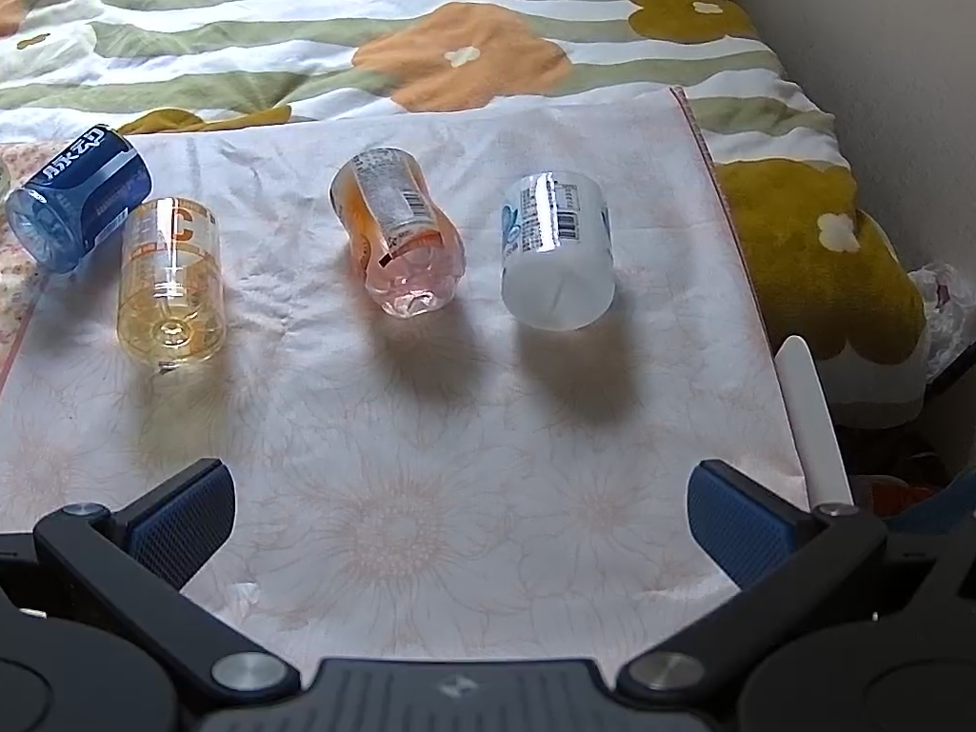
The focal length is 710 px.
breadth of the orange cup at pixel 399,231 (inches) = 2.1
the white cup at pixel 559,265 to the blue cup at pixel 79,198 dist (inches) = 11.3
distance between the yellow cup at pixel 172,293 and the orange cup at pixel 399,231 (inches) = 4.7
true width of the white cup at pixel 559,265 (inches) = 2.2
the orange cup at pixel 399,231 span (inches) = 3.9
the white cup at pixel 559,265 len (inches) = 3.5
